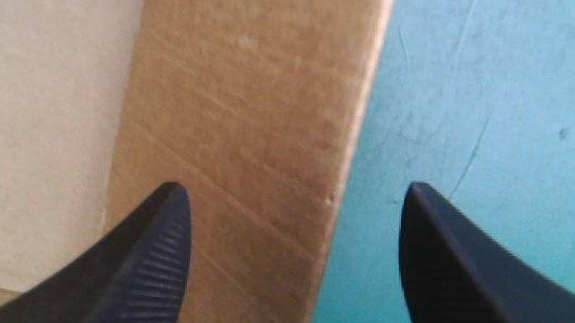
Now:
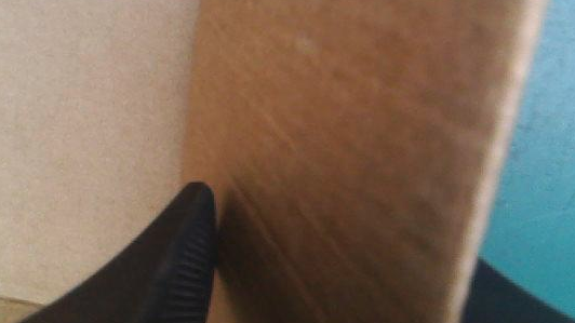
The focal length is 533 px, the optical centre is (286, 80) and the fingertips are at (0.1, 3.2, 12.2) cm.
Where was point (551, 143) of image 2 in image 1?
[434, 154]
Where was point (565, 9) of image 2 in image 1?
[443, 52]
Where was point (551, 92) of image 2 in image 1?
[433, 115]
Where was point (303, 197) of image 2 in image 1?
[242, 145]
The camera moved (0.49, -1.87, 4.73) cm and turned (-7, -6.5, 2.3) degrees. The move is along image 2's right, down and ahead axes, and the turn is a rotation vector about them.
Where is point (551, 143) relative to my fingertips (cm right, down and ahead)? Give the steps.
Same point in image 1: (434, 154)
Lens distortion: small
Corrected for the turn = (434, 154) rotated by (7, 6.5, -2.3) degrees = (502, 83)
Parallax in y = 83 − 143 = -60 px
Pixels from centre = 83 − 80 = 3 px
Depth = (focal length × move down − pixels from centre × move ahead) / parallax = (533 × (-1.87) − 3 × 4.73) / (-60) = (-996.71 − 14.19) / (-60) = -1010.9 / (-60) = 16.8 cm
Right of the camera = (x − centre x) × depth / focal length = (551 − 286) × 16.8 / 533 = 8.4 cm
Down from the camera = (y − centre y) × depth / focal length = (143 − 80) × 16.8 / 533 = 2.0 cm
Offset = (right, down, depth) − fingertips = (8.4, 2.0, 16.8) − (0.1, 3.2, 12.2) = (8.3, -1.2, 4.6) cm
Would closing now pinch that exact spot? no
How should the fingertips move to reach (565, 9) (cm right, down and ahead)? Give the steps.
Same point in image 1: (443, 52)
Lens distortion: small
Corrected for the turn = (443, 52) rotated by (7, 6.5, -2.3) degrees = (512, -25)
Parallax in x = 512 − 565 = -53 px
Pixels from centre = 512 − 286 = 226 px
Depth = (focal length × move right − pixels from centre × move ahead) / parallax = (533 × 0.49 − 226 × 4.73) / (-53) = (261.17 − 1068.98) / (-53) = -807.81 / (-53) = 15.2 cm
Right of the camera = (x − centre x) × depth / focal length = (565 − 286) × 15.2 / 533 = 8.0 cm
Down from the camera = (y − centre y) × depth / focal length = (9 − 80) × 15.2 / 533 = -2.0 cm
Offset = (right, down, depth) − fingertips = (8.0, -2.0, 15.2) − (0.1, 3.2, 12.2) = (7.9, -5.2, 3.0) cm
Would closing now pinch that exact spot? no
